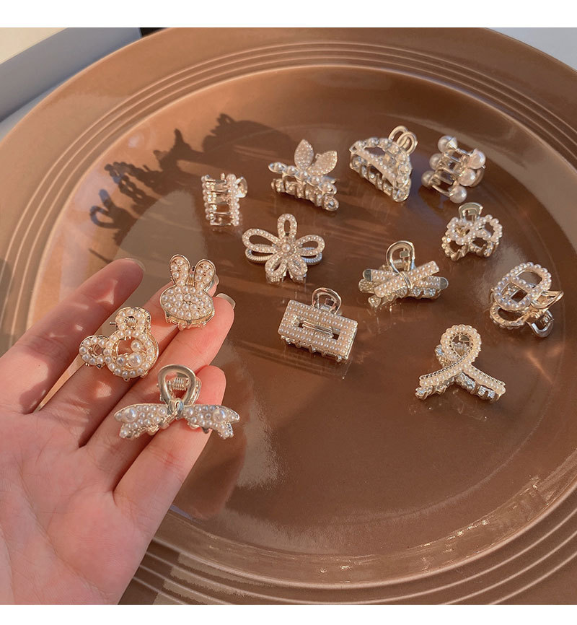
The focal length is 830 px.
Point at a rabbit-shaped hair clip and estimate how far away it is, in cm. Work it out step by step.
Location: (189, 293)
Edge pixels: (184, 329), (199, 260)
Apparent size = √((199 - 184)² + (329 - 260)²) = 71 px
Real size ≈ 2.4 cm
Distance from the camera = focal length · real size / apparent size = 830 · 2.4 / 71 = 28.1 cm
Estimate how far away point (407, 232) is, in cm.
32.4
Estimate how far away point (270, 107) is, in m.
0.357
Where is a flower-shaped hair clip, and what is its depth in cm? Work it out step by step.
Location: (284, 250)
Edge pixels: (242, 242), (322, 256)
Apparent size = √((322 - 242)² + (256 - 242)²) = 81 px
Real size ≈ 3.0 cm
Distance from the camera = focal length · real size / apparent size = 830 · 3.0 / 81 = 30.7 cm
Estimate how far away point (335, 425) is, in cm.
28.5
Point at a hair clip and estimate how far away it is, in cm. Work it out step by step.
Location: (176, 408)
Edge pixels: (114, 415), (234, 411)
Apparent size = √((234 - 114)² + (415 - 411)²) = 120 px
Real size ≈ 3.8 cm
Distance from the camera = focal length · real size / apparent size = 830 · 3.8 / 120 = 26.3 cm
